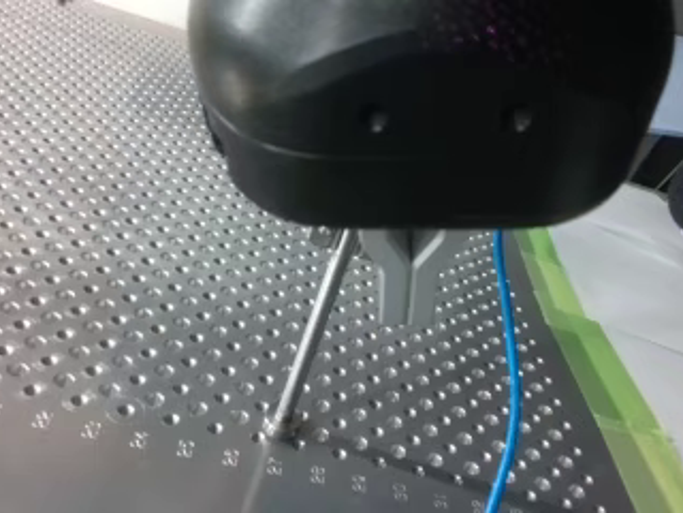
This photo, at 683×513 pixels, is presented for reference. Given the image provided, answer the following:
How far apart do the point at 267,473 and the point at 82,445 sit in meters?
0.078

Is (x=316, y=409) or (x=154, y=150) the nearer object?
(x=316, y=409)

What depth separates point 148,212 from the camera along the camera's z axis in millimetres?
441

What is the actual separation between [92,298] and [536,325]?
30.4 cm

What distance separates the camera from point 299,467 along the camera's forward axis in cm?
29.4

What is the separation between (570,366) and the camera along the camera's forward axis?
438 millimetres

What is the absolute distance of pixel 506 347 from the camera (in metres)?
0.432

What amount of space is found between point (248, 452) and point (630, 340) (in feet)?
1.122

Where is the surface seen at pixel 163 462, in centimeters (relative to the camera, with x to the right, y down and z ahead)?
(-7.5, 8.7, 27.4)

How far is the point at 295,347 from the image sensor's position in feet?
1.199

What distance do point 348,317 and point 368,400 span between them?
0.240 feet

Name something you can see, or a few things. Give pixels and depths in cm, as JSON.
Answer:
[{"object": "thin upright metal post", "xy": [312, 330], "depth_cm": 27.9}]

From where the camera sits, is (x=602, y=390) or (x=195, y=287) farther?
(x=602, y=390)

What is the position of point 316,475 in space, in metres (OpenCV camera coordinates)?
(-0.011, 0.099, 0.292)

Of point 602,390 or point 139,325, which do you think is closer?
point 139,325

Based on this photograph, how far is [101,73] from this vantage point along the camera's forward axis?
62.6cm

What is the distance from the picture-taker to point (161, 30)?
0.810m

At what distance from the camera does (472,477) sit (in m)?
0.320
